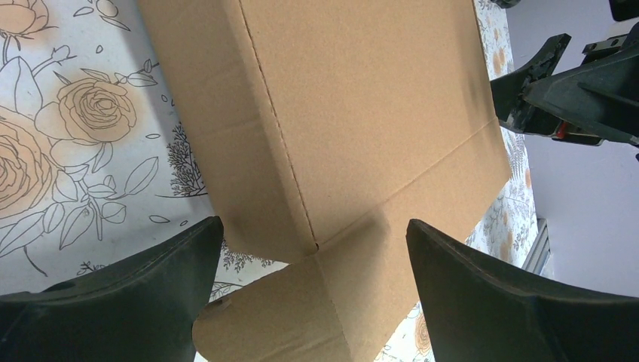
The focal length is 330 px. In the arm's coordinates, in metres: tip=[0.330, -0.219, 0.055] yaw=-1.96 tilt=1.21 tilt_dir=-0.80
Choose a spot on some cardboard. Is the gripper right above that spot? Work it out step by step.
Cardboard: pixel (331, 90)
Where the gripper would land: (316, 225)
Error right in the picture ≈ -0.007 m (measured parallel to the ground, though from here the point appears right of the landing spot)
Error up in the picture ≈ 0.058 m
Picture right, in the arm's axes = (cos(yaw), sin(yaw)) = (cos(-1.96), sin(-1.96)) = (-0.379, -0.925)
Picture up, in the arm's axes = (-sin(yaw), cos(yaw)) = (0.925, -0.379)
Move = error right × picture right + error up × picture up = -0.007 × (-0.379, -0.925) + 0.058 × (0.925, -0.379) = (0.056, -0.016) m
Goal = tip + move = (0.330, -0.219) + (0.056, -0.016) = (0.386, -0.235) m
Length of the move = √(0.056² + (-0.016)²) = 0.058 m
Lined up (within 0.02 m)? 0.058 ≥ 0.02, so no
